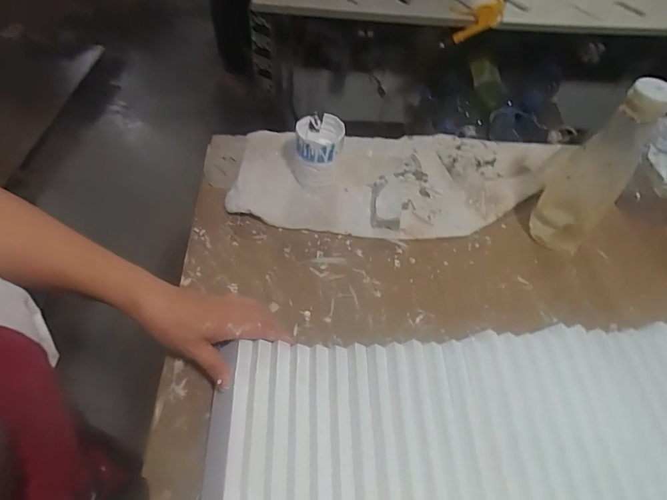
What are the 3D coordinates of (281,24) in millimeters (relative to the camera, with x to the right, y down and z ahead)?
(-162, -700, 1362)

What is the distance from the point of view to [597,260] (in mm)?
596

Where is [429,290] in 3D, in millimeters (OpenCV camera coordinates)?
(119, 50, 541)

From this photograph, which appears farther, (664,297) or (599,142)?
(664,297)

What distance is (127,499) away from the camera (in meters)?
0.346

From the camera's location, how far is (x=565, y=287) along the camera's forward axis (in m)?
0.561

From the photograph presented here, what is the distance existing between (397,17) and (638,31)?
626mm

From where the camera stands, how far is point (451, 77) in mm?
1370

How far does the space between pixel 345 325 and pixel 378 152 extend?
1.042 feet

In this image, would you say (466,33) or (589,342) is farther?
(466,33)

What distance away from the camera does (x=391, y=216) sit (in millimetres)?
584

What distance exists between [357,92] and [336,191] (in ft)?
3.712

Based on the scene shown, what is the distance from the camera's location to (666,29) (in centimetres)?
110.9

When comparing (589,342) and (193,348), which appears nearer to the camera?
(193,348)

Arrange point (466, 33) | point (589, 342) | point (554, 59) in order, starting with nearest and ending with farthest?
point (589, 342) < point (466, 33) < point (554, 59)

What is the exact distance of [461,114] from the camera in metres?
1.430

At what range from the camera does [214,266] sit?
0.543 m

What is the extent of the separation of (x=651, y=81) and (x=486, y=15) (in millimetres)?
752

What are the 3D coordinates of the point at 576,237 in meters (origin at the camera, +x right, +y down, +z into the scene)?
(0.310, -0.016, 0.560)

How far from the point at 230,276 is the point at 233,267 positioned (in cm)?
1.2

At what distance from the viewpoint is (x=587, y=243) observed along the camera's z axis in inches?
23.71

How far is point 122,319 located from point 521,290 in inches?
34.40

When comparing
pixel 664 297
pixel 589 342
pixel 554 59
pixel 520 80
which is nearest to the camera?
pixel 589 342
